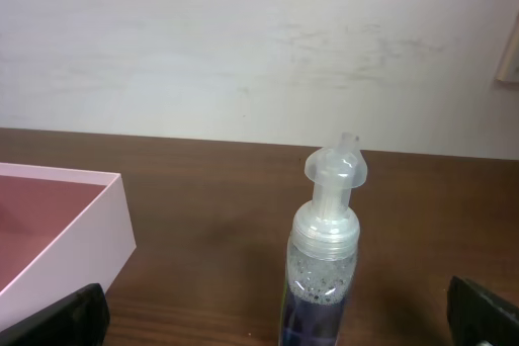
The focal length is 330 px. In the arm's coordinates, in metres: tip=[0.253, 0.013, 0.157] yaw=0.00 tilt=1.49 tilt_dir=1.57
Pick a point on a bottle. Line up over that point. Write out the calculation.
Bottle: pixel (322, 244)
Going straight down, the gripper lands: below the picture
Gap right in the picture ~ 0.034 m
Gap up in the picture ~ 0.080 m
Picture right, in the arm's axes = (cos(yaw), sin(yaw)) = (cos(0.00), sin(0.00)) = (1.000, 0.000)
Picture up, in the arm's axes = (-sin(yaw), cos(yaw)) = (0.000, 1.000)
Move = gap right * picture right + gap up * picture up = 0.034 * (1.000, 0.000) + 0.080 * (0.000, 1.000) = (0.034, 0.080) m
Goal = tip + move = (0.253, 0.013) + (0.034, 0.080) = (0.287, 0.093) m
Length of the move = sqrt(0.034**2 + 0.080**2) = 0.087 m
Already lined up (within 0.02 m)? 0.087 >= 0.02, so no
